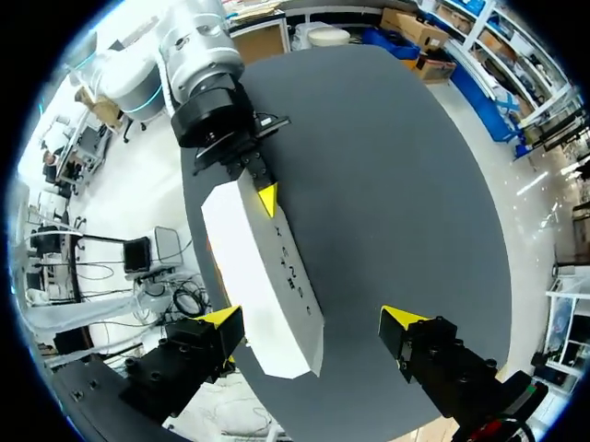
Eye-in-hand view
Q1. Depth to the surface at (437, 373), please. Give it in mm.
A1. 44 millimeters.

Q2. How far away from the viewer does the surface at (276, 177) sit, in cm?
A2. 35.4 centimeters.

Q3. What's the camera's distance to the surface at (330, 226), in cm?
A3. 33.9 centimeters.

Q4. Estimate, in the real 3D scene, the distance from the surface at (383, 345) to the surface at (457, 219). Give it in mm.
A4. 304 millimeters.

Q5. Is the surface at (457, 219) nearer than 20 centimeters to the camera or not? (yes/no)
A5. No.

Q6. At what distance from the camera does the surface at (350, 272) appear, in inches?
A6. 12.9 inches.

